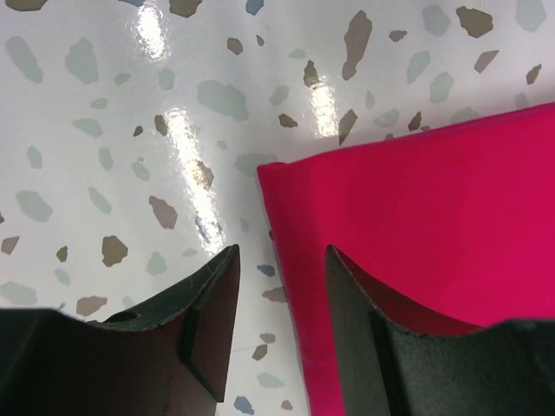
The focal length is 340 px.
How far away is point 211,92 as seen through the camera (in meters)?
0.170

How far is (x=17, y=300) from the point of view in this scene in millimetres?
201

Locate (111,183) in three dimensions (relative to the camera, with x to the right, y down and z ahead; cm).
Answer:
(-9.3, -1.6, 18.2)

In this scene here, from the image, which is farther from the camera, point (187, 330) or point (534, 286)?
point (534, 286)

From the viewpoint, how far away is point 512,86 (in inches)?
7.00

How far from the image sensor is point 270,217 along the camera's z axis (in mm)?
186

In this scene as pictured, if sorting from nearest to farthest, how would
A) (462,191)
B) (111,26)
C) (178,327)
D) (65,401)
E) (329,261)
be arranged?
1. (65,401)
2. (178,327)
3. (329,261)
4. (111,26)
5. (462,191)

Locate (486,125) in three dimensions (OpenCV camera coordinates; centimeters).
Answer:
(10.3, -4.5, 17.3)

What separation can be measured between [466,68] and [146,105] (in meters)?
0.164

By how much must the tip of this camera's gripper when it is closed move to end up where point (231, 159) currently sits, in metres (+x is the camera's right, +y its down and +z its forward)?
(-0.027, -0.047, 0.032)

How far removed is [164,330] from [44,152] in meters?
0.162

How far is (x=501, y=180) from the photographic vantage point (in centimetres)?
18.0

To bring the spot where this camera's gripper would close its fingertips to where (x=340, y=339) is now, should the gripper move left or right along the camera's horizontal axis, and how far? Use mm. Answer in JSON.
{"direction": "right", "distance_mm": 20}

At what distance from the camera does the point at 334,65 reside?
16.9 centimetres

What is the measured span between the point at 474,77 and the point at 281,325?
7.07 inches

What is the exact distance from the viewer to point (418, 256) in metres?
0.190

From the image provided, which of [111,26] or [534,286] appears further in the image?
[534,286]

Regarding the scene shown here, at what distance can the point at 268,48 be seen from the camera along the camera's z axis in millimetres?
165

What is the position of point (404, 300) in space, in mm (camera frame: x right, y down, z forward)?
(31, 22, 88)

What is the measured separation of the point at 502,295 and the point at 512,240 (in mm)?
36

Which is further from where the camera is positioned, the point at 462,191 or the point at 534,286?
the point at 534,286

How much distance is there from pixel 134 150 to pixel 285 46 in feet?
0.305

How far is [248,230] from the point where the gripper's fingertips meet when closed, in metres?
0.051

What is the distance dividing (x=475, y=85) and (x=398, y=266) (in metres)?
0.104

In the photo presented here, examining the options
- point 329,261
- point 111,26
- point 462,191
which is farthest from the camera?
point 462,191

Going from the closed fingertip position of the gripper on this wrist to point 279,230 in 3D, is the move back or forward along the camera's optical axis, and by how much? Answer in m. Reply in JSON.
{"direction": "forward", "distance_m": 0.035}

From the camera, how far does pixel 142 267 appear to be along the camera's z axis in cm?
19.9
